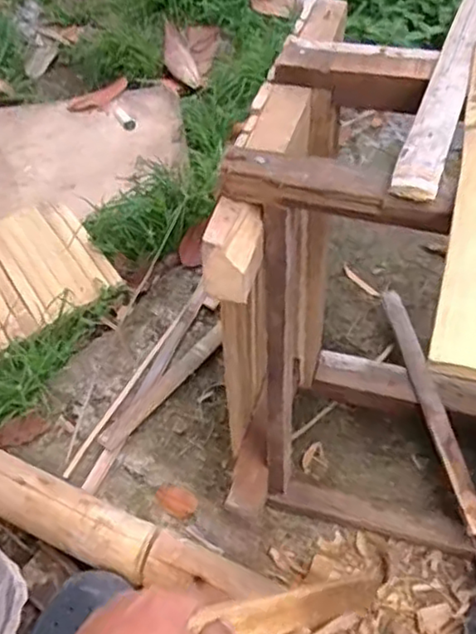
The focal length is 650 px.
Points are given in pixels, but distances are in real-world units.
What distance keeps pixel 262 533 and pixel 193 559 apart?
0.388 feet

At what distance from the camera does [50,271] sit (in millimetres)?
1118

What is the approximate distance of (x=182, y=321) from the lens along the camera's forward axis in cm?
104.3

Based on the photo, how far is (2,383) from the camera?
0.962 metres

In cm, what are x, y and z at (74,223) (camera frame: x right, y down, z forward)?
(-30.1, -17.2, 119.1)

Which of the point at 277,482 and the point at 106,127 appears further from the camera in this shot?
the point at 106,127

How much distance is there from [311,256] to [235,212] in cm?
28.4

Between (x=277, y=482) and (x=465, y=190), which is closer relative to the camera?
(x=465, y=190)

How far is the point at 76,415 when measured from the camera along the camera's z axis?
932mm

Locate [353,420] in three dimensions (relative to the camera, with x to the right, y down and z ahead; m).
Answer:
(0.160, 0.144, 0.915)

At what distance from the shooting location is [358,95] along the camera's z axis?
0.605 meters

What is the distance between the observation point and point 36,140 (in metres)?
1.418

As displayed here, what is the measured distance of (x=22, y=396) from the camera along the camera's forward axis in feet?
3.079

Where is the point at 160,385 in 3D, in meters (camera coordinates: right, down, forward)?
(-0.113, 0.100, 0.947)

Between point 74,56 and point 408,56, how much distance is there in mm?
1305

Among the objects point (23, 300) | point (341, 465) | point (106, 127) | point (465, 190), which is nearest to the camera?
point (465, 190)

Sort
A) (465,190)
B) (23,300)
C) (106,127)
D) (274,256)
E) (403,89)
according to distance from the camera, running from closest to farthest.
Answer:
(465,190) < (274,256) < (403,89) < (23,300) < (106,127)

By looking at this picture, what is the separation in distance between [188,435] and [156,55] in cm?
107.1

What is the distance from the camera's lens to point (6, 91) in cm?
158.1

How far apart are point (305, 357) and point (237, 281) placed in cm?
41.5

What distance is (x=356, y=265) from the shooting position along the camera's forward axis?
1128 millimetres

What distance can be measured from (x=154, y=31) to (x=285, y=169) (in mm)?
1382

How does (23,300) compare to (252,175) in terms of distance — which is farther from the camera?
(23,300)
